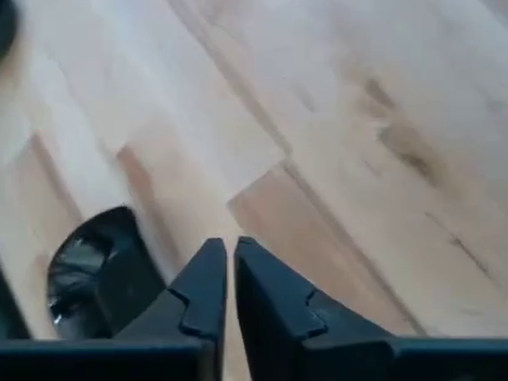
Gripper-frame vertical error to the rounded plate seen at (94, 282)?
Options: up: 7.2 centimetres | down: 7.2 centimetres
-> down: 7.2 centimetres
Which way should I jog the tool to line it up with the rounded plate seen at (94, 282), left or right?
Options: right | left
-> left
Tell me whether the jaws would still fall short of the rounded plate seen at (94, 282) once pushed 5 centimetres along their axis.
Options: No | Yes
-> Yes
